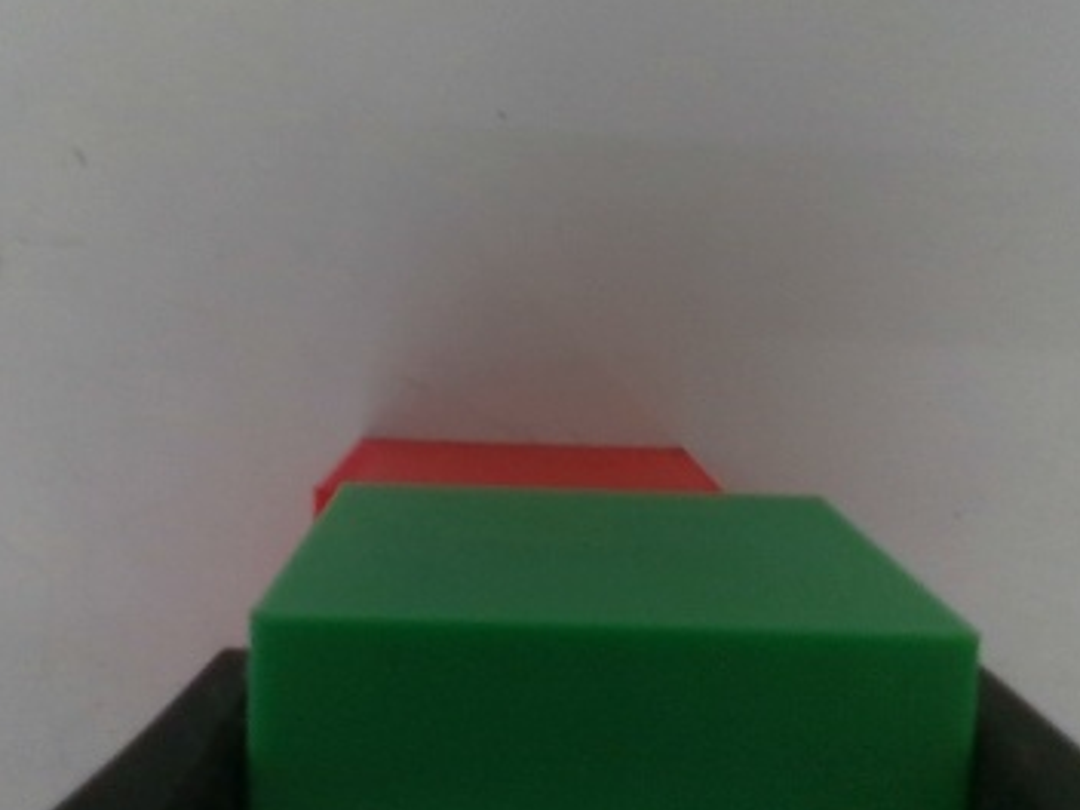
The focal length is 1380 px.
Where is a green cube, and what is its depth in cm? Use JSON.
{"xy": [615, 694], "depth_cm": 9.7}
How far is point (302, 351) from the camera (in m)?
0.20
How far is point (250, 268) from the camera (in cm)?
20.0
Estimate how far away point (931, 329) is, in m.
0.20
